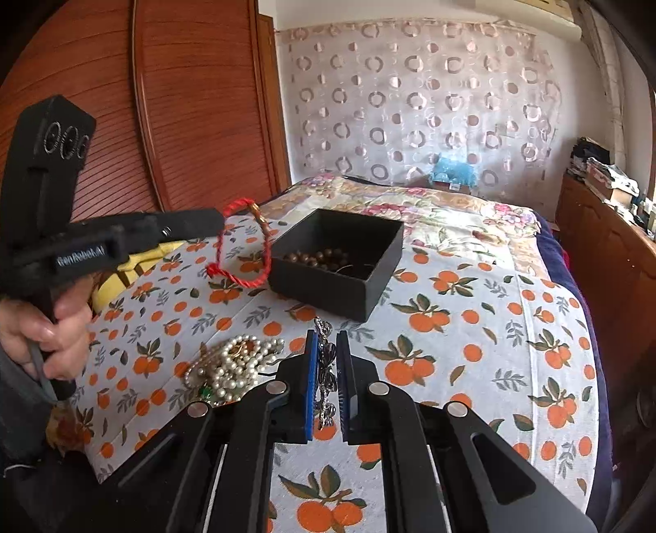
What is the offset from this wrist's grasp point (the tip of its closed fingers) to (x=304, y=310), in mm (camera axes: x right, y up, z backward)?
(-26, -1, -152)

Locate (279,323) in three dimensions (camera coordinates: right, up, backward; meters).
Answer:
(-0.051, -0.051, -0.269)

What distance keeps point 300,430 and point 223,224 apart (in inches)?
5.09

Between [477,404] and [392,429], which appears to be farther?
[477,404]

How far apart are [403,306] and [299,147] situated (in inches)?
90.79

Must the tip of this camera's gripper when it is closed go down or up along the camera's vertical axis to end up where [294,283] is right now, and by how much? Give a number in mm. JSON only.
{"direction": "up", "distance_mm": 29}

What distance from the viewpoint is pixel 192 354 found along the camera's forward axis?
240 millimetres

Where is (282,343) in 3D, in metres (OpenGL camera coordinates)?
(-0.044, -0.067, -0.244)

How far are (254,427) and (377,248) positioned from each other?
29.9cm

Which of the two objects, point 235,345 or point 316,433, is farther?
point 235,345

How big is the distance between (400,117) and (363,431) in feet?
7.004

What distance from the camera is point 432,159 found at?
177.0 cm

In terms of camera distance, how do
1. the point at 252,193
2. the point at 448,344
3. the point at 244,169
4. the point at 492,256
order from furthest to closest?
the point at 252,193, the point at 244,169, the point at 492,256, the point at 448,344

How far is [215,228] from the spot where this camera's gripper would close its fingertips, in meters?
0.098

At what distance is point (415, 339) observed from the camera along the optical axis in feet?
0.762

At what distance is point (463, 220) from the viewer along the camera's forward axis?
1.025m

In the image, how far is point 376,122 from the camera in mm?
1761

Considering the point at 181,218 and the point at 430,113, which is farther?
the point at 430,113

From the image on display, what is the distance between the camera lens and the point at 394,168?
1.943m

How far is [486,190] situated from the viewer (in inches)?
64.82

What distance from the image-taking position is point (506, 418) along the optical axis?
0.148m

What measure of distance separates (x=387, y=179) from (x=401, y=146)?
335 millimetres

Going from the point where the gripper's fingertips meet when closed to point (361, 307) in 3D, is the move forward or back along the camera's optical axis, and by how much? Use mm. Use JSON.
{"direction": "forward", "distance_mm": 114}

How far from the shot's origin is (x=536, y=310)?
0.752 ft

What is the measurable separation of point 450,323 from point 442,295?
0.042 metres

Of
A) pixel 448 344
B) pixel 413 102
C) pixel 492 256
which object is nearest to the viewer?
pixel 448 344

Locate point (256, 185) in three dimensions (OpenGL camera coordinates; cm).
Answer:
(-38.8, 50.0, -129.0)
